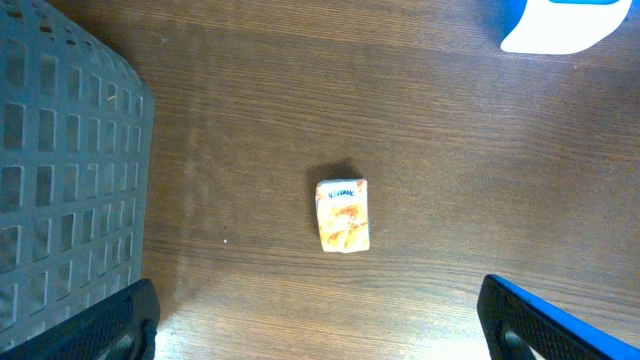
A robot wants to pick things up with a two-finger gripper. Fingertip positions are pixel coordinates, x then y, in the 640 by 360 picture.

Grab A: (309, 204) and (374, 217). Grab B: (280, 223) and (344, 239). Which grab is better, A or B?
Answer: A

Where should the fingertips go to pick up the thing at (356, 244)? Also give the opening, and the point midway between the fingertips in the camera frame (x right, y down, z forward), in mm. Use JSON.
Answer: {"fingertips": [[308, 215], [375, 212]], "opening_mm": 75, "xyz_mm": [23, 37, 366]}

